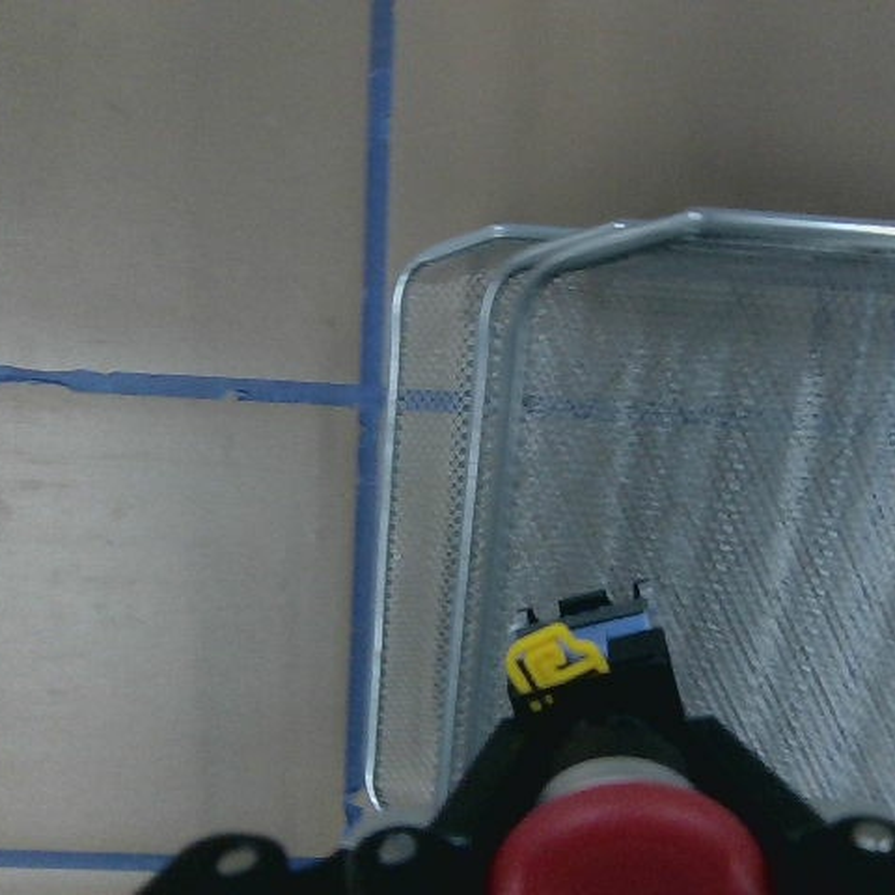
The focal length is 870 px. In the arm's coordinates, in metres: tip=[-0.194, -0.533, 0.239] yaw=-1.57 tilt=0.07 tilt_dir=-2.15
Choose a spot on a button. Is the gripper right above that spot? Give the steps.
Button: at (623, 845)
Spot straight below the gripper: (606, 759)
Offset right in the image: about -0.002 m
Offset up in the image: about 0.008 m (measured parallel to the ground, though from here the point appears below the landing spot)
Image right, in the arm's axes = (cos(yaw), sin(yaw)) = (cos(-1.57), sin(-1.57)) = (0.001, -1.000)
Image up, in the arm's axes = (-sin(yaw), cos(yaw)) = (1.000, 0.001)
Move = offset right * image right + offset up * image up = -0.002 * (0.001, -1.000) + 0.008 * (1.000, 0.001) = (0.008, 0.002) m
New position = tip + move = (-0.194, -0.533) + (0.008, 0.002) = (-0.186, -0.531) m
Length of the move = sqrt(0.008^2 + 0.002^2) = 0.008 m
Lined up (within 0.02 m)? 0.008 < 0.02, so yes
